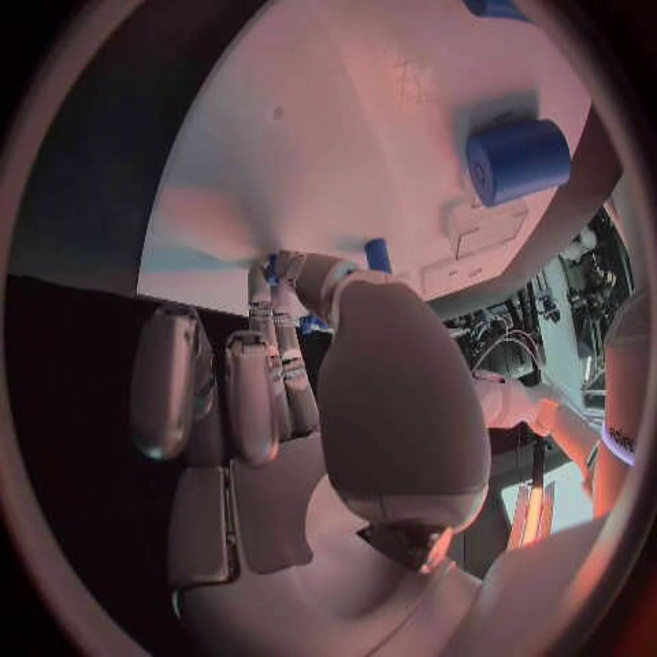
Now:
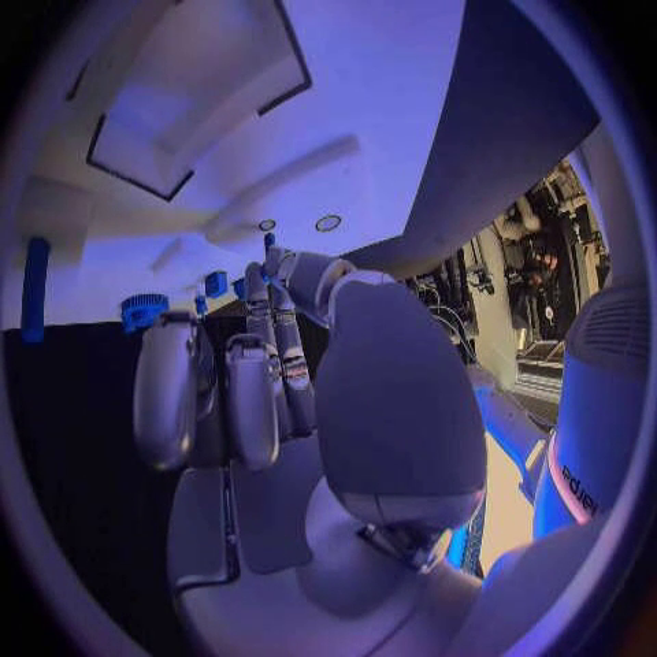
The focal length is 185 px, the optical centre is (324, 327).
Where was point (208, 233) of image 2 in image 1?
[425, 272]
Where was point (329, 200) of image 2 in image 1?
[481, 261]
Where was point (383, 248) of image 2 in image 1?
[484, 285]
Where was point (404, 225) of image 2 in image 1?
[502, 270]
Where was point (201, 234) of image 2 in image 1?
[422, 272]
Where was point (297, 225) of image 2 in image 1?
[461, 273]
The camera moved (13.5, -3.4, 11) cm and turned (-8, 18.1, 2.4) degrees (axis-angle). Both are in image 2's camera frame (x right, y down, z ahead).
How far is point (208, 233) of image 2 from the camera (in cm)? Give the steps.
In image 1: (425, 272)
Lens distortion: too large to triangulate
Depth ~ 10.9 cm
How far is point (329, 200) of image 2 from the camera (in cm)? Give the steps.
In image 1: (481, 261)
Lens distortion: too large to triangulate
Depth ~ 12.0 cm
